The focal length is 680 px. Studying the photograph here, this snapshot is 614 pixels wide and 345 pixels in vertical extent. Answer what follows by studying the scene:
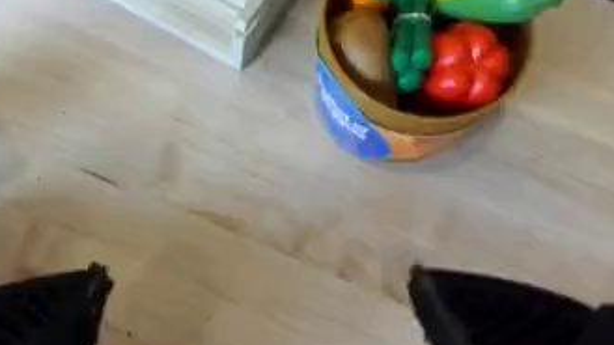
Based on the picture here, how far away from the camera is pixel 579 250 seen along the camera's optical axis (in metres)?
0.507

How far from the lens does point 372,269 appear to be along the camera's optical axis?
48.0 centimetres

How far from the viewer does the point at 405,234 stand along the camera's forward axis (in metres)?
0.493

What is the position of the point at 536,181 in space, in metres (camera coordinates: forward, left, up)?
(0.523, -0.169, -0.008)

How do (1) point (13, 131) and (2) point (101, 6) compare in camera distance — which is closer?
(1) point (13, 131)

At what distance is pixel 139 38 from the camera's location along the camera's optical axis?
0.524 metres

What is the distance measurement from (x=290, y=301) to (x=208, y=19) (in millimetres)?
221

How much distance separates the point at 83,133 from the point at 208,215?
0.111 metres

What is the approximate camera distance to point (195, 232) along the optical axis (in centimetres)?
47.2

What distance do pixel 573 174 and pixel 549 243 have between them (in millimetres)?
60

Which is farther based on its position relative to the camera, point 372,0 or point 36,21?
point 36,21

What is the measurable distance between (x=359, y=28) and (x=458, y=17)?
7.1 centimetres

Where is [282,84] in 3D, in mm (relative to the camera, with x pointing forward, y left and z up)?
(525, 19, 66)

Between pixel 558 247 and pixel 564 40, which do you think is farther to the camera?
pixel 564 40

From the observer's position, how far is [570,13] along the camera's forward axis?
0.587 m

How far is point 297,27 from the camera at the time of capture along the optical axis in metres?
0.547

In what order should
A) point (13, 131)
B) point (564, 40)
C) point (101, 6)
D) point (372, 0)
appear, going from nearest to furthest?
point (372, 0) < point (13, 131) < point (101, 6) < point (564, 40)

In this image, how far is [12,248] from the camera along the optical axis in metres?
0.450

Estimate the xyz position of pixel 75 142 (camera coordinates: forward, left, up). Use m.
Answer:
(0.485, 0.167, 0.022)

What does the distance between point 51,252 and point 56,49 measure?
0.524 ft

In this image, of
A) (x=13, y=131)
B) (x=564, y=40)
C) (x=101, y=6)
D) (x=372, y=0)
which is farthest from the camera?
(x=564, y=40)

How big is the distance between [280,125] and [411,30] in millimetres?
123

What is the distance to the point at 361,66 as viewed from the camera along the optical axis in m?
0.429
